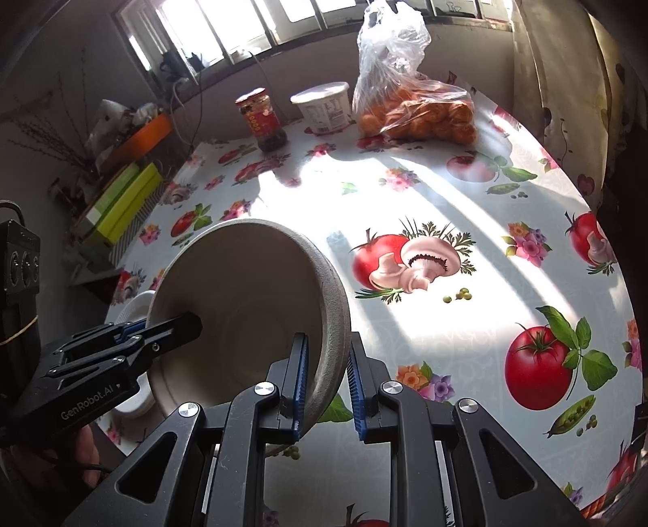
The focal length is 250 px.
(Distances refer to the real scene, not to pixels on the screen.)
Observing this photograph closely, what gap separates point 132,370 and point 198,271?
0.264 feet

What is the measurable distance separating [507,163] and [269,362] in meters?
0.370

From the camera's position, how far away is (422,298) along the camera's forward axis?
7.65 inches

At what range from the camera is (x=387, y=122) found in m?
0.334

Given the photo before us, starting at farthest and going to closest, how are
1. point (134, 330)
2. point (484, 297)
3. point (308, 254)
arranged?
point (484, 297) → point (134, 330) → point (308, 254)

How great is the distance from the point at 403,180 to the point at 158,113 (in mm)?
776

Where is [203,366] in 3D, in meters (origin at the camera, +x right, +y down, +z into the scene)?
(-0.082, 0.062, 0.149)

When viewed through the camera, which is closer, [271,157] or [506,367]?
[506,367]

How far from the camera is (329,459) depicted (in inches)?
5.70

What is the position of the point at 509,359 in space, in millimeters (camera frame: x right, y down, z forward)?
(139, 63, 140)

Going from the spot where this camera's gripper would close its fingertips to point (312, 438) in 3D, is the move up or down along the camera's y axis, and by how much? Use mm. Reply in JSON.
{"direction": "down", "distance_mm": 85}

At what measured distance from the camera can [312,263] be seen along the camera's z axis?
0.111m

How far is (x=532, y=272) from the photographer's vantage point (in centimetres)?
16.7

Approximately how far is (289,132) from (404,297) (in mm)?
492

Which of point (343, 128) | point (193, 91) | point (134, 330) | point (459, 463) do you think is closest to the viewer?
point (459, 463)

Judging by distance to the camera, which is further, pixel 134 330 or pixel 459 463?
pixel 134 330

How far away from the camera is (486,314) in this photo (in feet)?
0.547

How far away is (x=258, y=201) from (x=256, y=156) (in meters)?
0.195

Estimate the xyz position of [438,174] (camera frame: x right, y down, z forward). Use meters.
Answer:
(0.146, -0.129, 0.275)

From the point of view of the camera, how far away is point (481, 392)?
0.137 m

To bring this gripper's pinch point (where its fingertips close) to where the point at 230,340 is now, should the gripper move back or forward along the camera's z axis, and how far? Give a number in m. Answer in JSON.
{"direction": "forward", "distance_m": 0.034}

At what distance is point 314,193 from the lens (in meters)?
0.324

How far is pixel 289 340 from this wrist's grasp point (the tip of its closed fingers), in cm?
3.1

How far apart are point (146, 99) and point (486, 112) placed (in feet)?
3.151

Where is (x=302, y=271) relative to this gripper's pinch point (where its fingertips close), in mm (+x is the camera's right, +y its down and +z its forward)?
(-13, -39, 6)

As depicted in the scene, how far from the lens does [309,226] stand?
28.9 cm

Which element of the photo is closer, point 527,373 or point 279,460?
point 527,373
